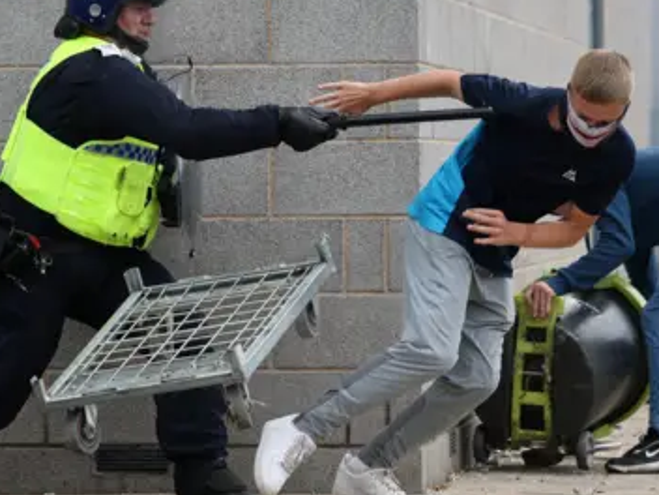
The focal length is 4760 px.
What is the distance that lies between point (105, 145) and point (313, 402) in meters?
1.73

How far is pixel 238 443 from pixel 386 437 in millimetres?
1178

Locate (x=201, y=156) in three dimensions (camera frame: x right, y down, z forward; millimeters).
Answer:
(-408, -289, 15165)

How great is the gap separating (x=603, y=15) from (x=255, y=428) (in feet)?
33.8

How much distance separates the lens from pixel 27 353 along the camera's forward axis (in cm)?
1579

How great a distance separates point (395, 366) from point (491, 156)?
2.48ft

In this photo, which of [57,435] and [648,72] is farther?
[648,72]

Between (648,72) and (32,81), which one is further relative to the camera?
(648,72)

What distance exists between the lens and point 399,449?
52.1 feet

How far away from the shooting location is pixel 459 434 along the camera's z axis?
1842cm

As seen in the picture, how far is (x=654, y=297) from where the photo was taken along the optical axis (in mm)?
18730

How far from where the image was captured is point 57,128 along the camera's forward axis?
1562cm

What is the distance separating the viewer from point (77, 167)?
15.6 m

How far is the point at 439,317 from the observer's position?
50.4 ft

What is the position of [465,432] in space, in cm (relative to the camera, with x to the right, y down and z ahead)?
(53, 72, 1857)

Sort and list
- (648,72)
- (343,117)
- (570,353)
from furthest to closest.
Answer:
1. (648,72)
2. (570,353)
3. (343,117)

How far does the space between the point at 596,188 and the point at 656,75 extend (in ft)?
61.3

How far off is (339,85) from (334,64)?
150 cm

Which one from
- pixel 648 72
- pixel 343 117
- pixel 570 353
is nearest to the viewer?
pixel 343 117

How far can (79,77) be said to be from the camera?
50.6 ft

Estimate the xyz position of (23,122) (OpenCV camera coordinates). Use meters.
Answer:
(-1.02, -0.41, 15.84)

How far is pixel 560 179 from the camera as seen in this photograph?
15.4 metres
